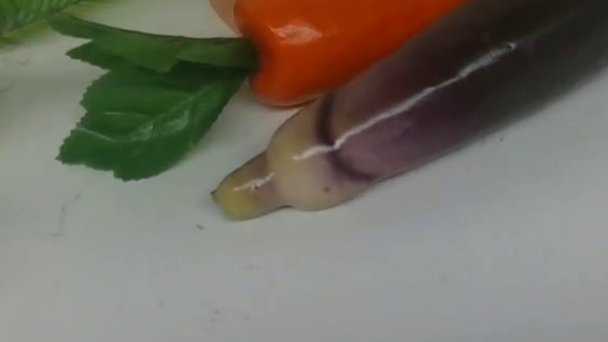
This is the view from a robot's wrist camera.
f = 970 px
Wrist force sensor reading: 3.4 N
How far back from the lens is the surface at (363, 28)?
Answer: The camera is separated from the surface at (363, 28) by 31.0 cm.
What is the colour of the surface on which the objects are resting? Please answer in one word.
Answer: White
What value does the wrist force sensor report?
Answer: The wrist force sensor reports a value of 3.4 N.
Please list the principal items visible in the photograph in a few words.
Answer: Purple elongated vegetable, orange glossy object, green leaves
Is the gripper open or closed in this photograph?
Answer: The gripper is not visible in the photograph, so its state cannot be determined.
